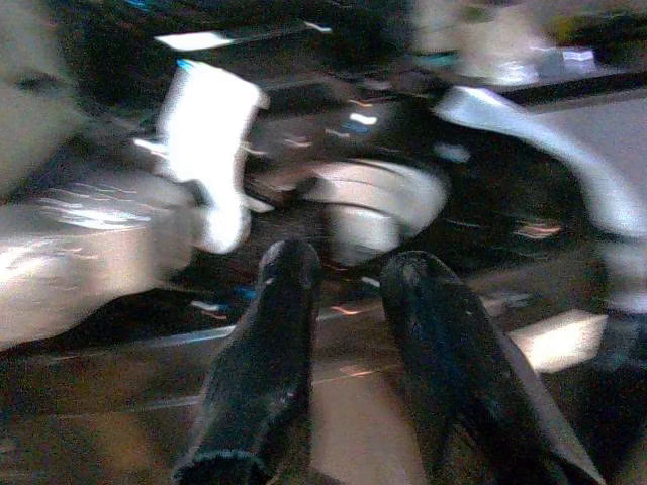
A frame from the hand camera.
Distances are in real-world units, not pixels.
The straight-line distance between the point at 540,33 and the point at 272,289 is 104.1 cm.
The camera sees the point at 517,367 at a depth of 6.2 cm.
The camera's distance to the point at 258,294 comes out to 7.8 cm.
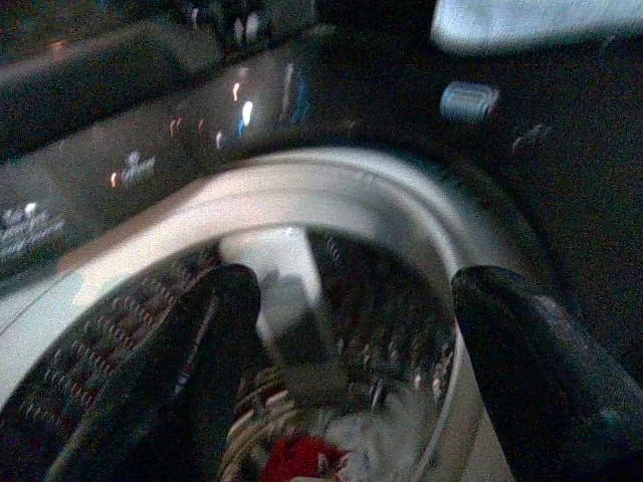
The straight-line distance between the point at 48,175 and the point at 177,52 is 12.0 cm.
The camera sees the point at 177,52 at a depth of 28.4 cm.
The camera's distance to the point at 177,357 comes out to 6.4 cm.
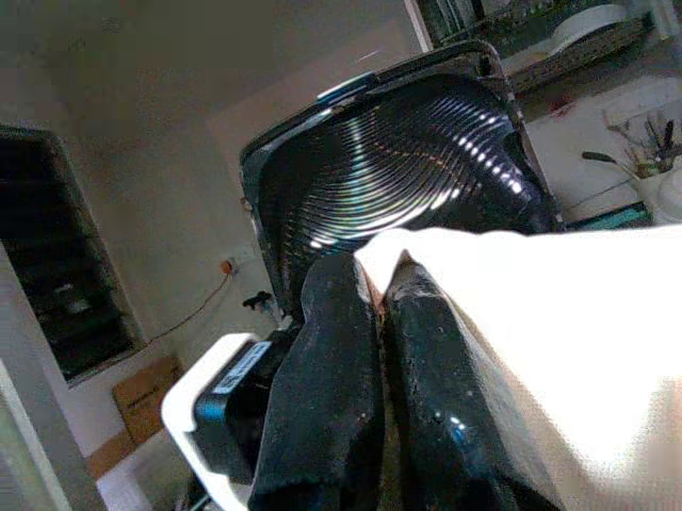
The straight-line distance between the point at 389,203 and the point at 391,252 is 63.3 cm.
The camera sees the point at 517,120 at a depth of 66.3 cm.
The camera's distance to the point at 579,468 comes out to 7.5 cm.
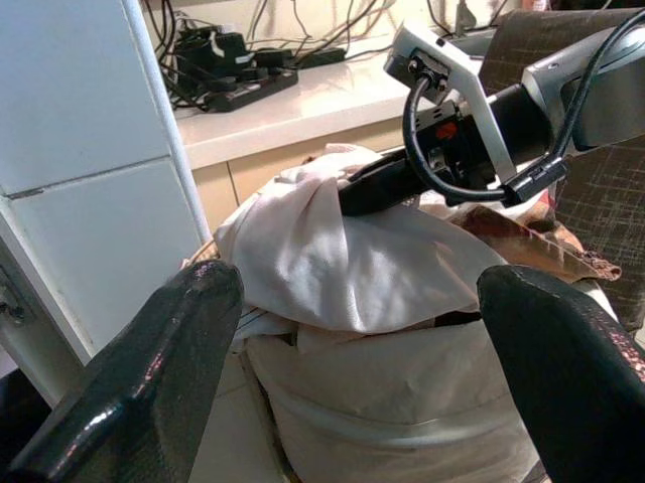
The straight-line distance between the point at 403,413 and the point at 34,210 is 32.1 cm.
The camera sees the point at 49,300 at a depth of 32.8 cm.
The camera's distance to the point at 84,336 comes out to 36.0 cm.
